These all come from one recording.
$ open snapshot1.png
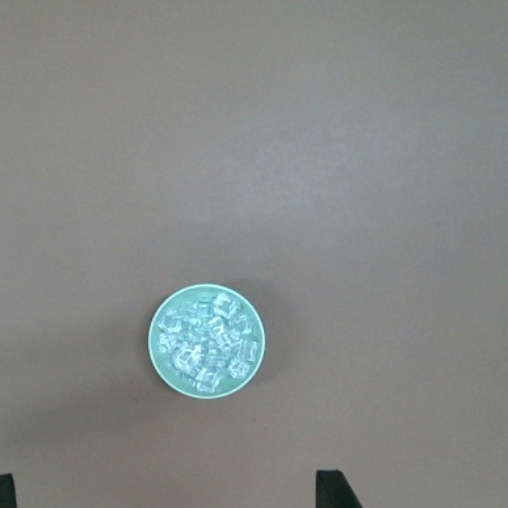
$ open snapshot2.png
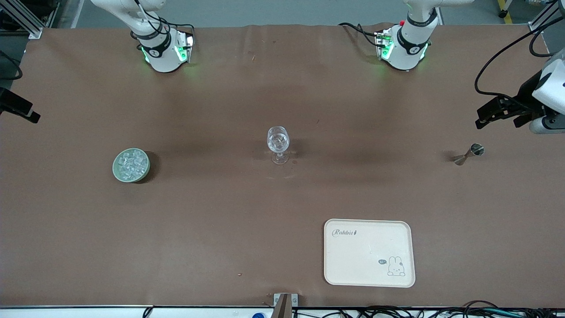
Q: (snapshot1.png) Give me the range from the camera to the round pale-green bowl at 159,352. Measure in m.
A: The round pale-green bowl at 159,352 sits about 0.600 m away.
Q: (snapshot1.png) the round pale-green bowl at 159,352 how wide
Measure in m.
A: It's about 0.136 m across.
